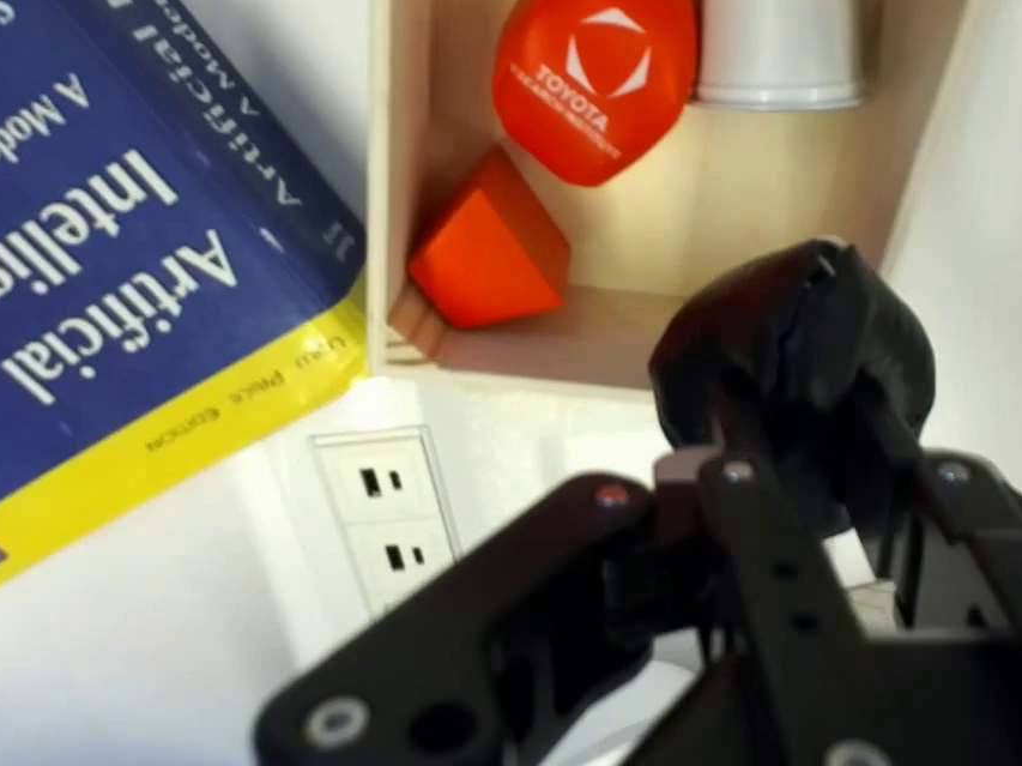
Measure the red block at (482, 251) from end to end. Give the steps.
Real size ≈ 3.7 cm
Endpoints: (449, 204), (529, 316)
Size in the image = √((529 - 449)² + (316 - 204)²) = 138 px
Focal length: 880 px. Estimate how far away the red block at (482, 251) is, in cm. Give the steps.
Depth = focal length × real size / size in the image = 880 × 3.7 / 138 = 23.6 cm
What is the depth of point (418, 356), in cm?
23.1
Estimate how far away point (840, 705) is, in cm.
7.5
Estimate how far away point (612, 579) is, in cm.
11.7
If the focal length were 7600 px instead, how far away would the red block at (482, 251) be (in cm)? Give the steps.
Depth = focal length × real size / size in the image = 7600 × 3.7 / 138 = 203.8 cm
